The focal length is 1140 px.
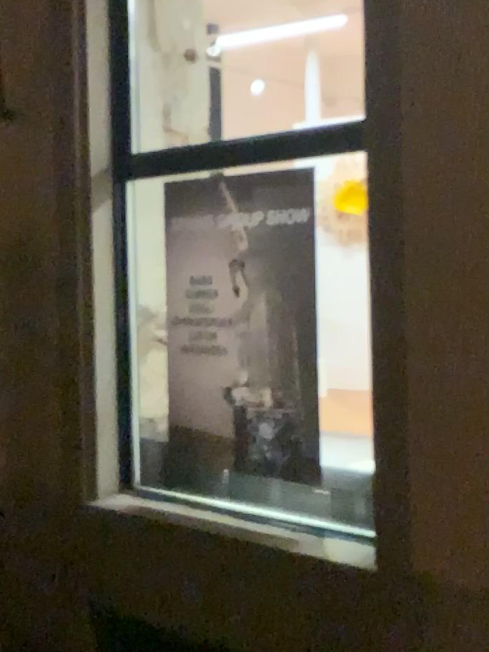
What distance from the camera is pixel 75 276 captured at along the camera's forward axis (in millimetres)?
4705

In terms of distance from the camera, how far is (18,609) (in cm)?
479

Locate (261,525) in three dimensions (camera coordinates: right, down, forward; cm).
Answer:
(6, 70, 405)

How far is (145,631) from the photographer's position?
4.50 m

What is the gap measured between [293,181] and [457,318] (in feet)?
3.45

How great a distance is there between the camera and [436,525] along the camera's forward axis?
3.36 metres

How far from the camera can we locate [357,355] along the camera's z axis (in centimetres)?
379

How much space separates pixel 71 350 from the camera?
478cm

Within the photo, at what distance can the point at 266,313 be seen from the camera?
13.7 feet

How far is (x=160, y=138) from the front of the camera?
4.70m

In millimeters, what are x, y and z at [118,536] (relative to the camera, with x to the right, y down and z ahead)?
(-495, 823, 4520)

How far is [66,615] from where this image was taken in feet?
15.4

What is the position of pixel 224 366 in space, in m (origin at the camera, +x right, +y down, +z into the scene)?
(-0.08, 0.15, 4.33)
